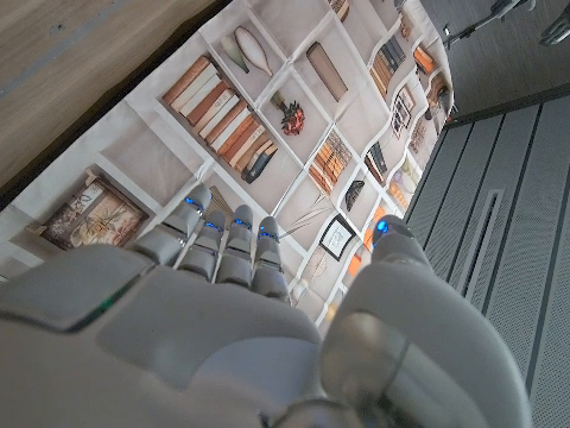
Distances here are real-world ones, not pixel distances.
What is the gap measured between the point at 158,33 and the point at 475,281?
1.609m

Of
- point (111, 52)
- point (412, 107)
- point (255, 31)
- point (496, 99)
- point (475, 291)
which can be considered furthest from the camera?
point (496, 99)

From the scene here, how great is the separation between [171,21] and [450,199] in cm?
184.8

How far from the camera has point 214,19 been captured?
1.941ft

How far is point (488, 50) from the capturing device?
1.709 metres

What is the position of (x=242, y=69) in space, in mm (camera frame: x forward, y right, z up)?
(641, -102, 320)

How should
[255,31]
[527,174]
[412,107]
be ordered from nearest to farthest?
[255,31], [412,107], [527,174]

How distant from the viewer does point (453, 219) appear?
1.659 meters

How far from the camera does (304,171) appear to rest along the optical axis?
0.728 metres

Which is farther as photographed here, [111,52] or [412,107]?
[412,107]

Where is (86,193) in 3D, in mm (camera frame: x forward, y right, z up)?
(480, -362, 34)

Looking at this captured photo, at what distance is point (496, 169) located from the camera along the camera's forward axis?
1.672 m

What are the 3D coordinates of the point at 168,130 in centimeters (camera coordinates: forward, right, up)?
(54.6, -24.1, 15.9)

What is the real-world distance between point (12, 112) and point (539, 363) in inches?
63.41

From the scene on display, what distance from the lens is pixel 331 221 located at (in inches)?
30.96

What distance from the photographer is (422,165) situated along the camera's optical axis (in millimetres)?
1044

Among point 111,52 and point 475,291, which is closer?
point 111,52

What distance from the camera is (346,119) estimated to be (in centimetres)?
83.7

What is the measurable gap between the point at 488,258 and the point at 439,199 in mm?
558

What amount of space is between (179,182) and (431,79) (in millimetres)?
1063

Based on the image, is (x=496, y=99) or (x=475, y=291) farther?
(x=496, y=99)

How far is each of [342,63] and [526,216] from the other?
4.253ft

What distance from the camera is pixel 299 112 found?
73.7cm
